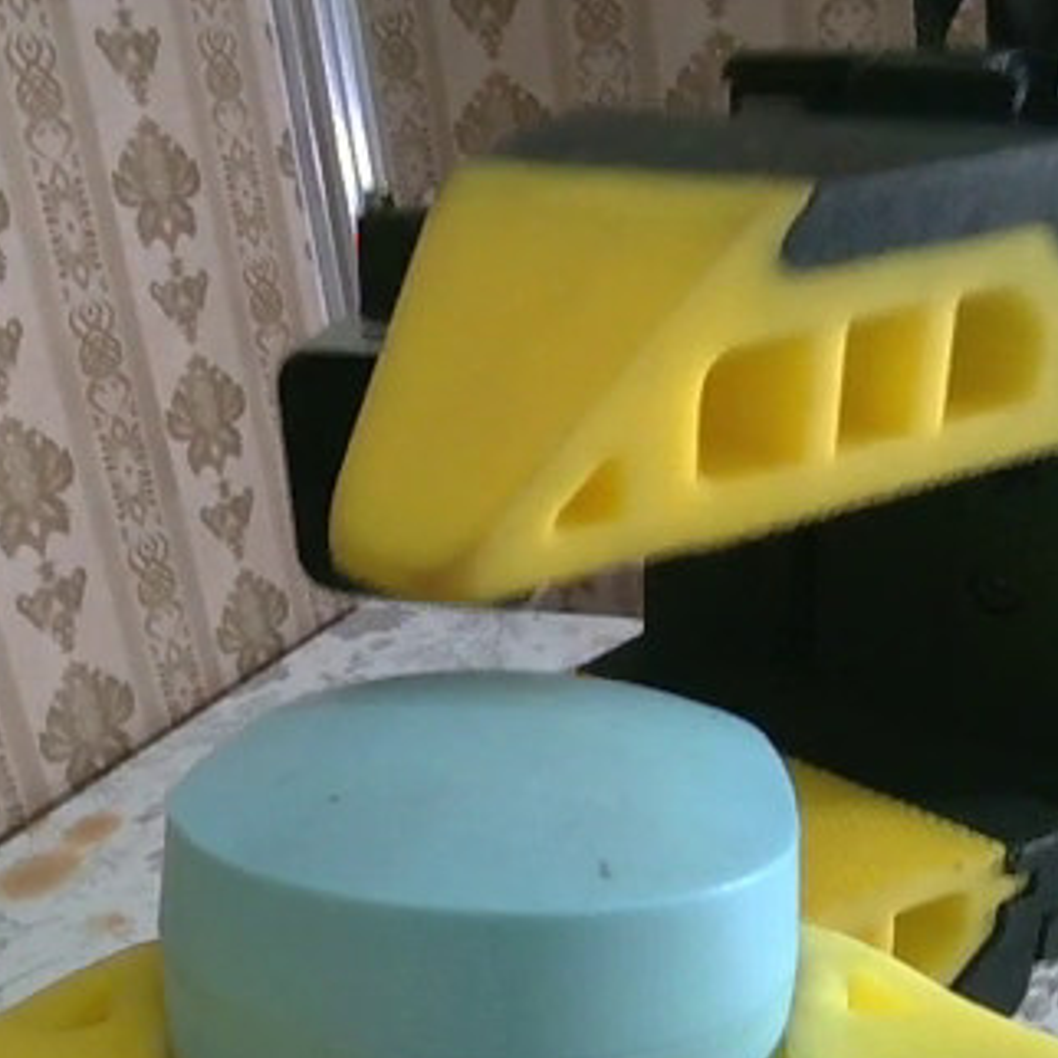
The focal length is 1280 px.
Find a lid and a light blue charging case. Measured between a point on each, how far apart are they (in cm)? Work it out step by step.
Lid: pixel (428, 869), depth ≈ 6.5 cm
Light blue charging case: pixel (478, 911), depth ≈ 6.2 cm
Offset across the image ≈ 0.3 cm
Depth offset = 6.5 - 6.2 = 0.3 cm
Total distance = sqrt(offset across the image^2 + depth offset^2) = sqrt(0.3^2 + 0.3^2) = 0.4 cm
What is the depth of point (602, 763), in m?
0.078
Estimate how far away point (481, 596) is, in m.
0.088
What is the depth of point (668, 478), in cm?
9.2
